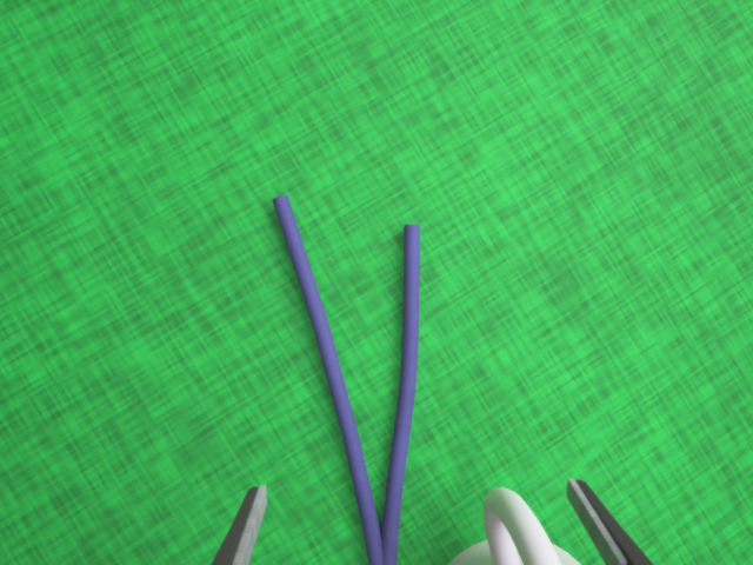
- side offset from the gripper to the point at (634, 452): right: 10.3 cm
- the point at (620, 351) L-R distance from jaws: right: 9.8 cm
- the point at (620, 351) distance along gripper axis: 9.7 cm
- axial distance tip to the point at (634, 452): 8.5 cm
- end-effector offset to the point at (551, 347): right: 6.6 cm, up: 0.3 cm and forward: 9.6 cm
